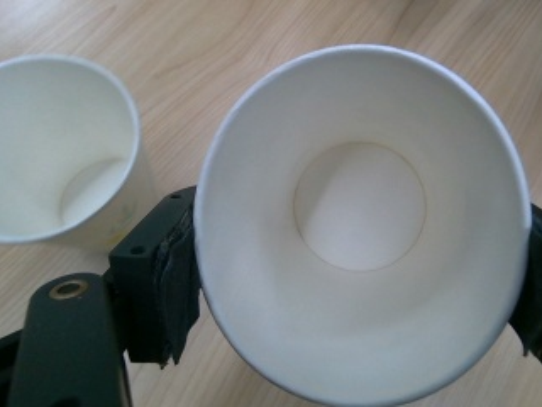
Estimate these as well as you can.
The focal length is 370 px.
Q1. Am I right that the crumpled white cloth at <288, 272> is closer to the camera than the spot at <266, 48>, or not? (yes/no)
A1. I can't tell, because I don't see any crumpled white cloth.

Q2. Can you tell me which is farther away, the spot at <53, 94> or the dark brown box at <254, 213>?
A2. The camera can't see the dark brown box from here.

Q3. Locate a paper cup with one point.
A3. <361, 224>

Q4. How far off is the spot at <217, 27> from whoever took this picture, in m?
A4. Around 0.253 m.

